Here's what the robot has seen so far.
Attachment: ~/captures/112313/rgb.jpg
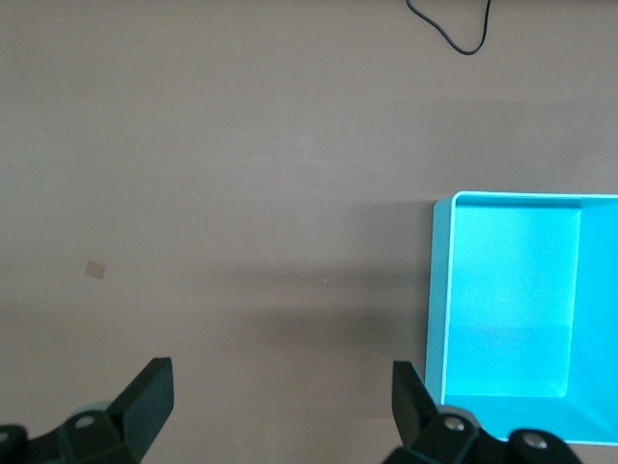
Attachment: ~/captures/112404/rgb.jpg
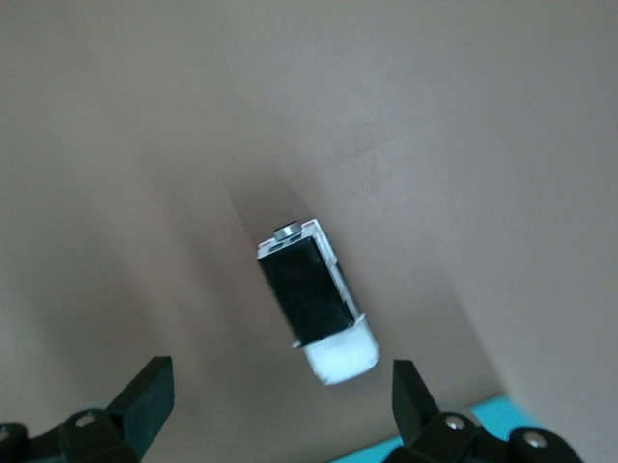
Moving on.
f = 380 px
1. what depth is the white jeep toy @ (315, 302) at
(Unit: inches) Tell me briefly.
Looks like 9.9 inches.
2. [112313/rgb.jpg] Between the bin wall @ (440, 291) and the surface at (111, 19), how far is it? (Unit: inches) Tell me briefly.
24.4 inches or so.
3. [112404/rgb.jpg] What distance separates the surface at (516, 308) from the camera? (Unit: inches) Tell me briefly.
Close to 12.0 inches.
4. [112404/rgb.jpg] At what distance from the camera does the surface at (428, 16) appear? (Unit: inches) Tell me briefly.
That's 11.0 inches.
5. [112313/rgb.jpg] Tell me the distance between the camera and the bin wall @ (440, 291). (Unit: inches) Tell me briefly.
Looks like 20.2 inches.
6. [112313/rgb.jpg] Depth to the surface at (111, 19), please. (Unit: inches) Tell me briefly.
Depth: 21.6 inches.
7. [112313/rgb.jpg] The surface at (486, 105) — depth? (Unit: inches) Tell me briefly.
The camera is 21.6 inches from the surface at (486, 105).
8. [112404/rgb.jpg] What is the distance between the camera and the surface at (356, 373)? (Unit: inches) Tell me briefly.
The depth is 11.9 inches.
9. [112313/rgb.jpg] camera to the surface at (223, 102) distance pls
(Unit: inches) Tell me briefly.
About 21.8 inches.
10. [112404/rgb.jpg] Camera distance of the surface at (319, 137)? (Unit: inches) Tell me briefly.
Approximately 11.6 inches.
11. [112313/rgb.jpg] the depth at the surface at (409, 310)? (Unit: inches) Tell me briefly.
Depth: 22.5 inches.
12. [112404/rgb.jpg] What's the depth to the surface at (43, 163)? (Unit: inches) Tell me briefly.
Estimated at 12.0 inches.
